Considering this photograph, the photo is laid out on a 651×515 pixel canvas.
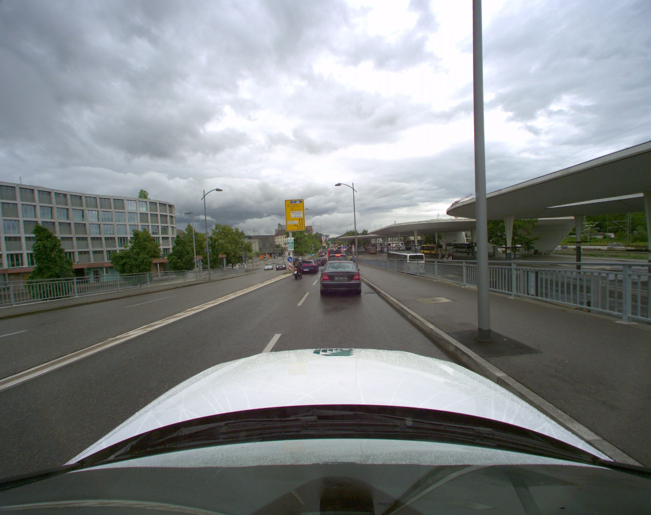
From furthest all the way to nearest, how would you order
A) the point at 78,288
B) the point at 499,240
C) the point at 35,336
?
the point at 499,240 → the point at 78,288 → the point at 35,336

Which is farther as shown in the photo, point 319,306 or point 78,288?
point 78,288

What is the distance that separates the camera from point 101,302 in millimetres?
11461

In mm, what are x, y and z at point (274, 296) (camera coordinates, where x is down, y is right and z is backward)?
(1602, -2211, -9758)

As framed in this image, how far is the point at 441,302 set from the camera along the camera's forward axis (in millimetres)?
6605

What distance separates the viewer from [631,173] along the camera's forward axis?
9.16 m

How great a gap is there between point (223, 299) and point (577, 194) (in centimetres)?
1733

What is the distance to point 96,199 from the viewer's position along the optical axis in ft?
219

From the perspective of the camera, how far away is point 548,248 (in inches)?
2064

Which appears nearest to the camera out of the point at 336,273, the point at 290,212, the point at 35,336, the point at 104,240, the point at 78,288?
the point at 35,336

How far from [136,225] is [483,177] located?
303 ft

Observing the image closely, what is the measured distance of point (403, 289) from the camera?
964 centimetres

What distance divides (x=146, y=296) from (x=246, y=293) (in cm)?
608

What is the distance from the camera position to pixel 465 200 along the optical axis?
17.9 metres

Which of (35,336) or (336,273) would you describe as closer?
(35,336)

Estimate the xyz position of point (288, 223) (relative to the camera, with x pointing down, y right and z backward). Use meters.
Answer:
(-3.81, -4.97, -29.29)

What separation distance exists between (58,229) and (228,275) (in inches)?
2378

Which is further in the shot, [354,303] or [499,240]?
[499,240]

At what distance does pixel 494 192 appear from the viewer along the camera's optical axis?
14.7m

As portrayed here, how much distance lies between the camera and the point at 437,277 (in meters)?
11.4

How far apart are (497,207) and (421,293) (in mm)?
13166

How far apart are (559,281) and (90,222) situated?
301 feet

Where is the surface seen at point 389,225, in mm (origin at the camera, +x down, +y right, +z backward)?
(-5426, 10640, -43474)
